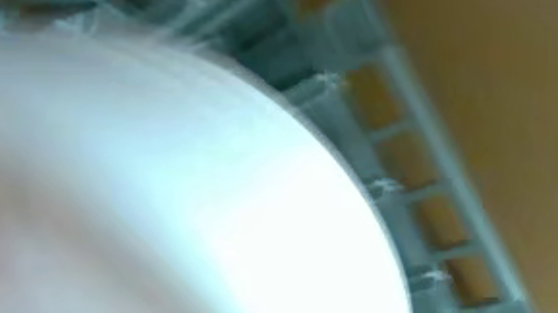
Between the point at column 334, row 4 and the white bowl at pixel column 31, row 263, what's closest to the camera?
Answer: the white bowl at pixel column 31, row 263
